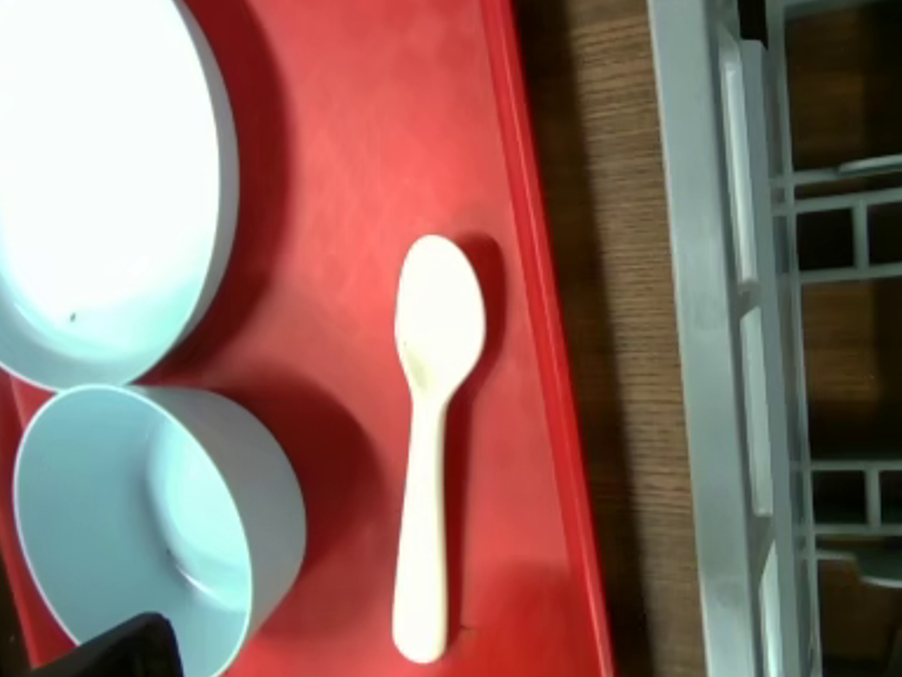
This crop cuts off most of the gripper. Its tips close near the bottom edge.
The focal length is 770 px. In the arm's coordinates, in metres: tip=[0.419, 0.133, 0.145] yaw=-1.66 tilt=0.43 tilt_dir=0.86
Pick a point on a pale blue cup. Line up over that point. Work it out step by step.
Pale blue cup: pixel (156, 490)
Spot straight below the gripper: (707, 406)
Gap right in the image ≈ -0.230 m
Gap up in the image ≈ -0.057 m
Image right, in the arm's axes = (cos(yaw), sin(yaw)) = (cos(-1.66), sin(-1.66)) = (-0.089, -0.996)
Image up, in the arm's axes = (-sin(yaw), cos(yaw)) = (0.996, -0.089)
Move = gap right × image right + gap up × image up = -0.230 × (-0.089, -0.996) + (-0.057) × (0.996, -0.089) = (-0.036, 0.234) m
Goal = tip + move = (0.419, 0.133) + (-0.036, 0.234) = (0.383, 0.367) m
Length of the move = √((-0.036)² + 0.234²) = 0.237 m
Lined up to begin with (within 0.02 m)? 0.237 ≥ 0.02, so no
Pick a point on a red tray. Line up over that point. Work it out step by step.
Red tray: pixel (365, 48)
Spot straight below the gripper: (707, 406)
Gap right in the image ≈ -0.120 m
Gap up in the image ≈ 0.114 m
Image right, in the arm's axes = (cos(yaw), sin(yaw)) = (cos(-1.66), sin(-1.66)) = (-0.089, -0.996)
Image up, in the arm's axes = (-sin(yaw), cos(yaw)) = (0.996, -0.089)
Move = gap right × image right + gap up × image up = -0.120 × (-0.089, -0.996) + 0.114 × (0.996, -0.089) = (0.124, 0.109) m
Goal = tip + move = (0.419, 0.133) + (0.124, 0.109) = (0.543, 0.242) m
Length of the move = √(0.124² + 0.109²) = 0.165 m
Lined up to begin with (within 0.02 m)? 0.165 ≥ 0.02, so no
